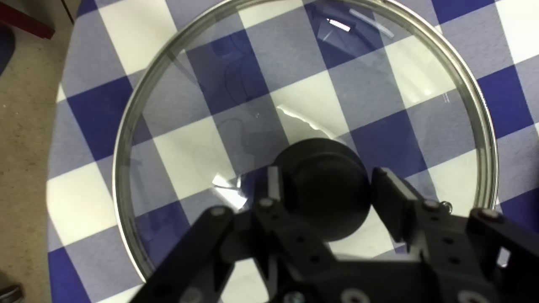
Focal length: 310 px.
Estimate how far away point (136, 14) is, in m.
0.20
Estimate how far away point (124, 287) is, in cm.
21.0
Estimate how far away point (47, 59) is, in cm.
90.2
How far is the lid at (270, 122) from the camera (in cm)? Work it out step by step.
True size ≈ 23.3 cm
Edges: (115, 153), (475, 82)
Size in pixels = √((475 − 115)² + (153 − 82)²) = 367 px
Distance from the camera = focal length × true size / size in pixels = 310 × 23.3 / 367 = 19.7 cm
